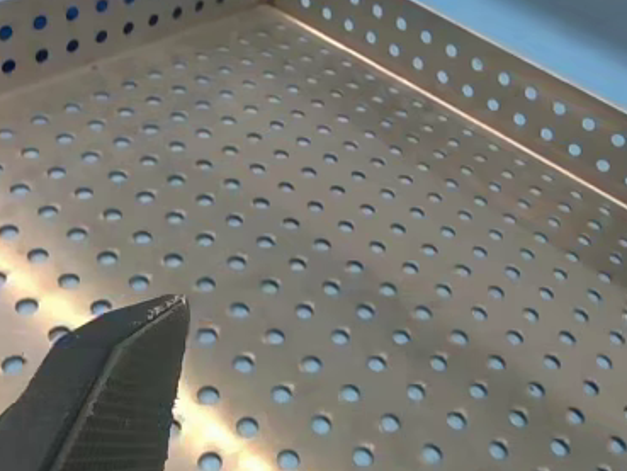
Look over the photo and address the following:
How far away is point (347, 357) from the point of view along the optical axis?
0.231 m

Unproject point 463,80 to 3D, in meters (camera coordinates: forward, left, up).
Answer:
(0.356, -0.080, 0.082)

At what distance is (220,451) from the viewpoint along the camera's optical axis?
19.7 cm

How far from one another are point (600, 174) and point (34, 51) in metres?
0.274

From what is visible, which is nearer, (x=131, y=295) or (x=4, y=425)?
(x=4, y=425)

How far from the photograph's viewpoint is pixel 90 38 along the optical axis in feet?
1.049

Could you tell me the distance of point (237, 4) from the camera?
388 millimetres

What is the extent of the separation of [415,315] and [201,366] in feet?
0.271

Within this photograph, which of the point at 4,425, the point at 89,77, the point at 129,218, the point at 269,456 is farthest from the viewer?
the point at 89,77

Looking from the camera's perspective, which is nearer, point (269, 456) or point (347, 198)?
point (269, 456)

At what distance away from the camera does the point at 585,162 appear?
0.336 metres

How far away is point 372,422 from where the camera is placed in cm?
21.3

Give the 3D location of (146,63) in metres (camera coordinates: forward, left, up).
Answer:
(0.338, 0.083, 0.086)

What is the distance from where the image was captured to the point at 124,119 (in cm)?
30.3

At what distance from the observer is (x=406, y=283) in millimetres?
263

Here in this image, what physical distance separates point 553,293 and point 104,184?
0.188m

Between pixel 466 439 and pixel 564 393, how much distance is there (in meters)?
0.047

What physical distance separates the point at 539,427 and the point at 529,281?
7.2 cm

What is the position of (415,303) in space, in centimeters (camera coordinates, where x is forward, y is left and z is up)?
(25.6, -3.9, -2.6)

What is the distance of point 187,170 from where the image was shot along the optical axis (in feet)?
0.938

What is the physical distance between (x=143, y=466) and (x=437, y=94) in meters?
0.318

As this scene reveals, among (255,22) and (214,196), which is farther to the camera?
(255,22)

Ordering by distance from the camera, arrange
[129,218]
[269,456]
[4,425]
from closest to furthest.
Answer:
[4,425] < [269,456] < [129,218]
